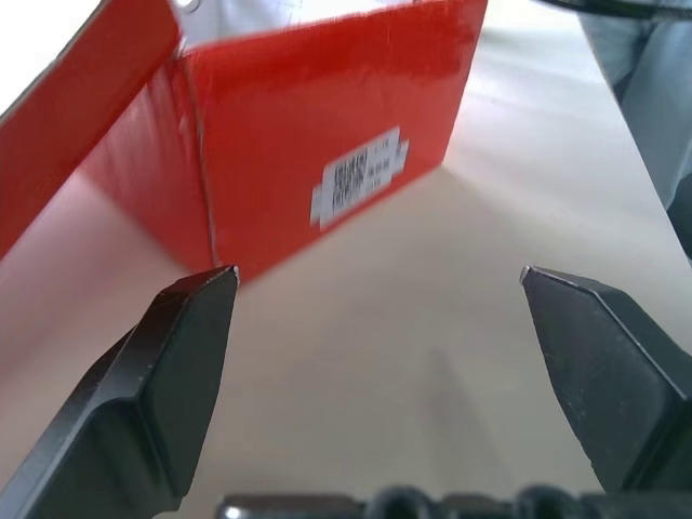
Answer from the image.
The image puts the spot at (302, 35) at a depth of 106 mm.
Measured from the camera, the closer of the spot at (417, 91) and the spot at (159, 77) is the spot at (159, 77).
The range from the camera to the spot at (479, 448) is 109 mm.
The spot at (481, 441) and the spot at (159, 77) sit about 120 mm from each other.
